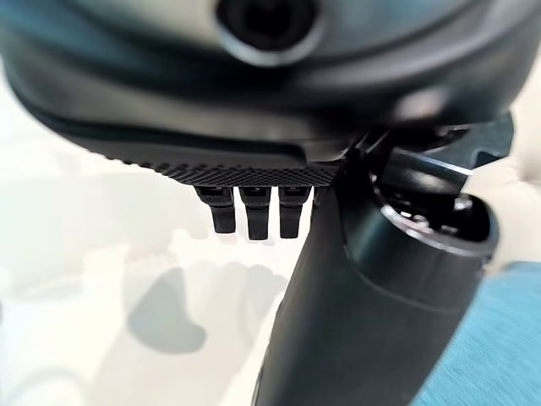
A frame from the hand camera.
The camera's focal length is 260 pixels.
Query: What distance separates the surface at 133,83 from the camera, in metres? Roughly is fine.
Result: ~0.05 meters
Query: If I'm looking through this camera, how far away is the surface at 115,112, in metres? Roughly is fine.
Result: ~0.05 meters
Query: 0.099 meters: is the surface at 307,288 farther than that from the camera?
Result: no
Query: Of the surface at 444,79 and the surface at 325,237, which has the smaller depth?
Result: the surface at 444,79
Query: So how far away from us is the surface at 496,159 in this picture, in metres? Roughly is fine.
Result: ~0.06 meters
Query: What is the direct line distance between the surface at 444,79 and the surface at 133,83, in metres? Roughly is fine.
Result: ~0.06 meters
